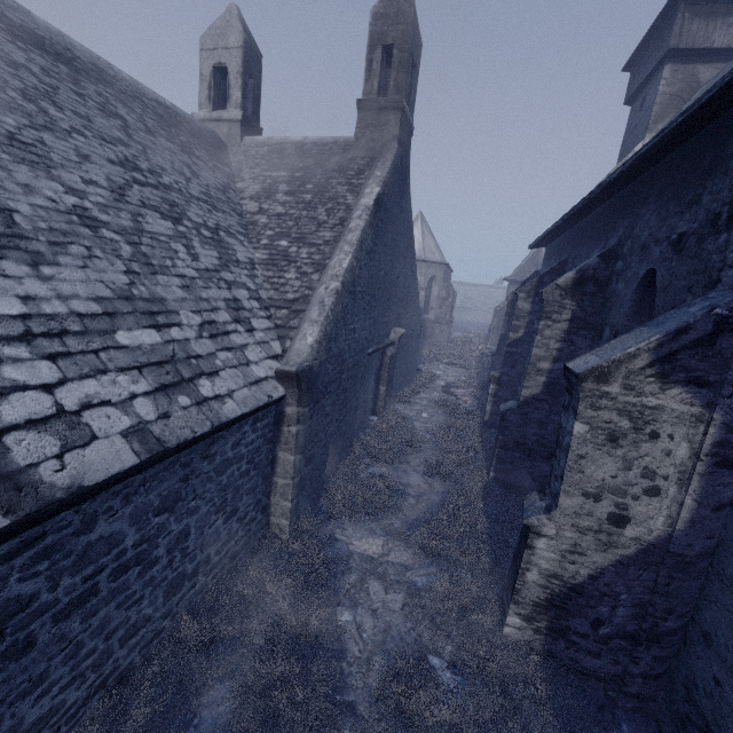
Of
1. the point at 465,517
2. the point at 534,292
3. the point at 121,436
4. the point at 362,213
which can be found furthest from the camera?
the point at 534,292

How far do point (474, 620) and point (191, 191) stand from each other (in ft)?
30.5

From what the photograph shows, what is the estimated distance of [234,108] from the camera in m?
12.2

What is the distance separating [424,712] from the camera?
152 inches

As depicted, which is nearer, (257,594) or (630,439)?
(630,439)

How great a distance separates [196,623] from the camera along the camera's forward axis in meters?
4.39

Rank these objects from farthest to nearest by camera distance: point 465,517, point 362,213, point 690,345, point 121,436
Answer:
point 362,213, point 465,517, point 690,345, point 121,436

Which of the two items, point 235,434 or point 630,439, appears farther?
point 235,434

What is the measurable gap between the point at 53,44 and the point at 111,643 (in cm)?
1047

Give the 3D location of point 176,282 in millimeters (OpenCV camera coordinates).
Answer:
(-2782, -1235, 5379)

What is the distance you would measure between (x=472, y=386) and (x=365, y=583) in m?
14.2

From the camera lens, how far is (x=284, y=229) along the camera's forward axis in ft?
28.9

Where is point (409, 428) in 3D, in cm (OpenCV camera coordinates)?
(140, 204, 1196)

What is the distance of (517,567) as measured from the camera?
15.5 ft

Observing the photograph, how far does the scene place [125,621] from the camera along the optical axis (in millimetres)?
3676

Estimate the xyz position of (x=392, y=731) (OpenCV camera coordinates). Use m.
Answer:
(0.26, 3.74, 3.76)

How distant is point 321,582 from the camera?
5430 mm

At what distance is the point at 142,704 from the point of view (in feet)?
11.8

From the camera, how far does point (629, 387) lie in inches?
154

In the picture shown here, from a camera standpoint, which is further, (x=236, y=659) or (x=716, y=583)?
(x=236, y=659)

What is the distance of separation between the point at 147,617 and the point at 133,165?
7.01 metres

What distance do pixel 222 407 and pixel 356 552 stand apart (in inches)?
148

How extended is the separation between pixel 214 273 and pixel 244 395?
8.82 ft
